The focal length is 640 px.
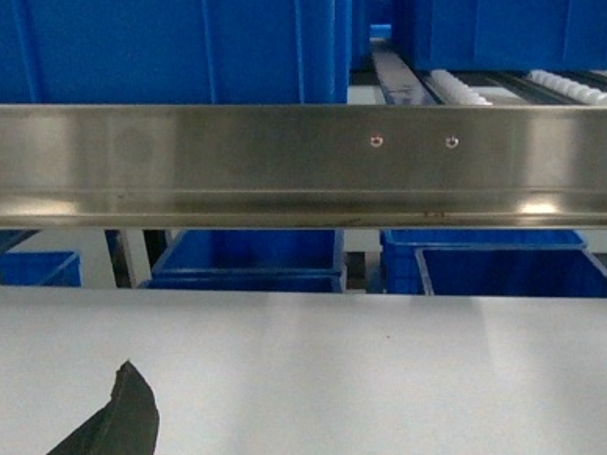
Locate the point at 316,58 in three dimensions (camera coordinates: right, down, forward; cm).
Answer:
(1.1, -12.4, 47.4)

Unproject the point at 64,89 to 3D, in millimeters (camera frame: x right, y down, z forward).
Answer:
(-178, -103, 502)

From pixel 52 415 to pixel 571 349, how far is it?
40.3 cm

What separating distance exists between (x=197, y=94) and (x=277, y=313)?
0.198 metres

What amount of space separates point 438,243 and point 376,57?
0.490 meters

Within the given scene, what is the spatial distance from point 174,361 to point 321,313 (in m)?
0.131

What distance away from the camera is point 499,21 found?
36.31 inches

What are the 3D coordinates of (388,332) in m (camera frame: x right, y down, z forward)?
(0.073, 0.089, 0.527)

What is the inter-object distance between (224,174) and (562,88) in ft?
1.691

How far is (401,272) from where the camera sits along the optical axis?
128.9 cm

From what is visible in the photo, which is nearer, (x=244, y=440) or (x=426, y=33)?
(x=244, y=440)

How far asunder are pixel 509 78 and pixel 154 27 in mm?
615

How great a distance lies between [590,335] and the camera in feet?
1.685

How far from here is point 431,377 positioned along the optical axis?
478 millimetres

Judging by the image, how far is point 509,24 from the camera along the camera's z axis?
0.922m

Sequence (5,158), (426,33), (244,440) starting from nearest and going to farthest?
1. (244,440)
2. (5,158)
3. (426,33)

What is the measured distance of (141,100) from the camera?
498 mm

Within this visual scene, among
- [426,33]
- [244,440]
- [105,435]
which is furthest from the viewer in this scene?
[426,33]

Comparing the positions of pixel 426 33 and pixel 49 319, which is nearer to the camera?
pixel 49 319

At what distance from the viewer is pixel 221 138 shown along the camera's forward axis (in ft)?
1.593

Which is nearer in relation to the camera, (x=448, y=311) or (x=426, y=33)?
(x=448, y=311)

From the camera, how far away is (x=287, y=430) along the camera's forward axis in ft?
1.438

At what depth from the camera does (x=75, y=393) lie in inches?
19.07
